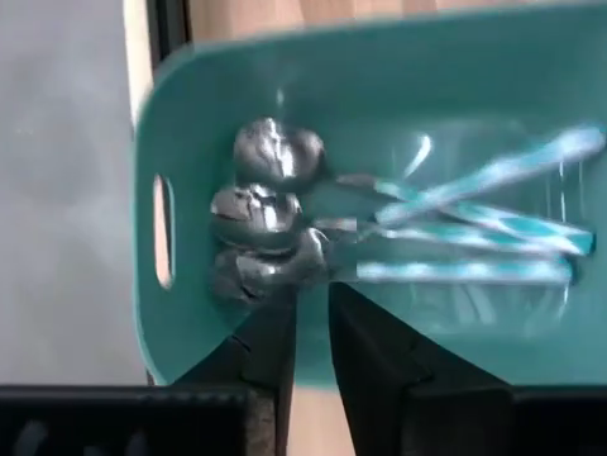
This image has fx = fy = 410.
Input: Does the hand's line of travel pass the teal bin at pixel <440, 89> at a distance of 4 cm or less?
A) No
B) Yes
Output: A) No
Input: how far do the fingers have to go forward to get to the light blue patterned handle at pixel <581, 141>
A) 4 cm
B) 9 cm
C) 6 cm
Output: B) 9 cm
Input: Approach-axis distance from fingertips to the teal bin, please.
A) 23 cm
B) 11 cm
Output: B) 11 cm
Input: The light blue patterned handle at pixel <581, 141>, left or right of the fingertips, and how much?
A) 12 cm to the left
B) 12 cm to the right
Output: B) 12 cm to the right
Input: In the wrist cam, what up/down offset separates the end effector's pointing axis from the light blue patterned handle at pixel <581, 141>?
A) 3 cm down
B) 3 cm up
Output: B) 3 cm up
